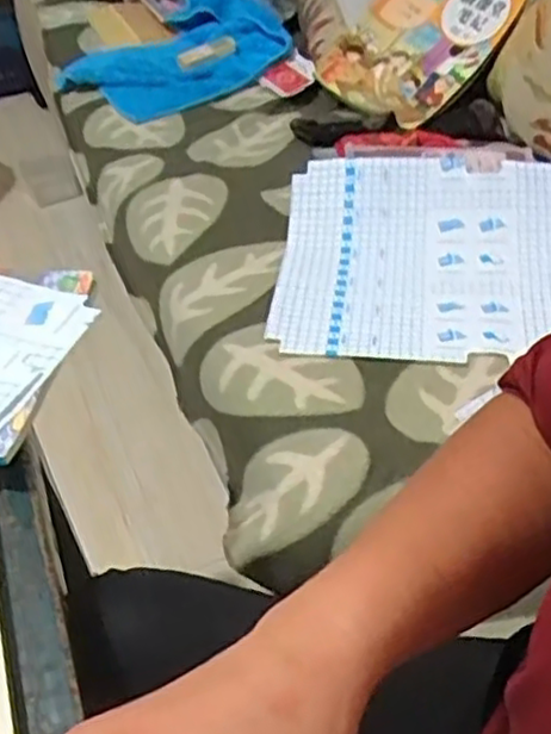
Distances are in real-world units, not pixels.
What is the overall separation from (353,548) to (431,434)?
0.40 meters

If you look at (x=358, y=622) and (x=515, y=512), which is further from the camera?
(x=515, y=512)

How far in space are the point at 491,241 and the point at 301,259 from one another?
207 mm

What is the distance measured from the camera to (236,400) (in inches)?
28.67

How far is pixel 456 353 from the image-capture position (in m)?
0.74

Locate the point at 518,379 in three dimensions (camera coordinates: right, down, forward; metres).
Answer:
(0.114, 0.007, 0.364)

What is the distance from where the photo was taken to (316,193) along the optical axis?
0.92 m

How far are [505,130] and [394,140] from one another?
15.2 cm

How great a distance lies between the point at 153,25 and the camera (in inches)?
59.06

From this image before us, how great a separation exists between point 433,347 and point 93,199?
59.0 cm

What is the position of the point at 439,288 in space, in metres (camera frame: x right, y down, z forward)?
(0.171, -0.078, 0.823)

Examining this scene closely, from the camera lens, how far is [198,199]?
3.213 ft

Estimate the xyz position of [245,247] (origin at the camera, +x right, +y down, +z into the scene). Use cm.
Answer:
(-3.3, -13.0, 89.7)

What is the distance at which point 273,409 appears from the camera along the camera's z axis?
27.93 inches

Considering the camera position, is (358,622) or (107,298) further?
(107,298)

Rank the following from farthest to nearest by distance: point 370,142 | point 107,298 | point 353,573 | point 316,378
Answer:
point 107,298
point 370,142
point 316,378
point 353,573

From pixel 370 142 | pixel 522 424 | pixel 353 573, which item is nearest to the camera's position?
pixel 353 573

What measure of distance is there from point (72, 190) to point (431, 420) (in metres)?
1.39

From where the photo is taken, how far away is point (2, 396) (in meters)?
0.49

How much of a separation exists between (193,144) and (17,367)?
63.9 centimetres

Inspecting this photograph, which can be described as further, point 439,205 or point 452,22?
point 452,22

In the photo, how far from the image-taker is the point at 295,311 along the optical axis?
2.632ft

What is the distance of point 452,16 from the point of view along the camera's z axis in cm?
113.2
